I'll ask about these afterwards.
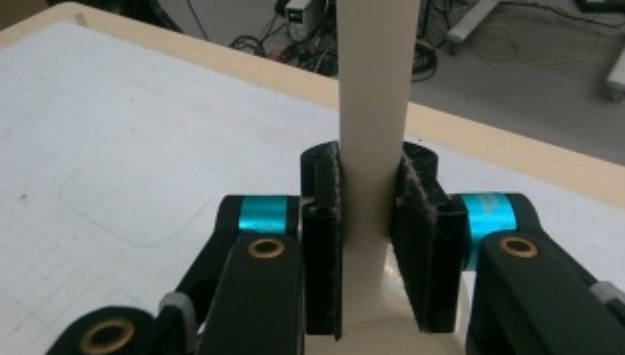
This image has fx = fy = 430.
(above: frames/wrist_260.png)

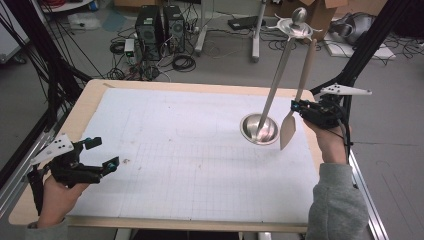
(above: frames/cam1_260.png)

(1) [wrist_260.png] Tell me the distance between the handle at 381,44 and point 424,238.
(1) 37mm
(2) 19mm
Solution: 1
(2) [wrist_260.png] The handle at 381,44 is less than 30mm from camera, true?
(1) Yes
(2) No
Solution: 2
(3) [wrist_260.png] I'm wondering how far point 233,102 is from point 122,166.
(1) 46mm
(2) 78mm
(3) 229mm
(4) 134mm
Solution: 4
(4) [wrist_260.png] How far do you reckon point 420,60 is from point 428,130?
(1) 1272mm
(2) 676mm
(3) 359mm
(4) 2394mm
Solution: 1
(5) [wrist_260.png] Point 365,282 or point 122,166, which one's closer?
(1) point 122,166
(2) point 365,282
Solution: 2
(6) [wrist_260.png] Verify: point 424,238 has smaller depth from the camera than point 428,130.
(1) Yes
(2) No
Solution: 1
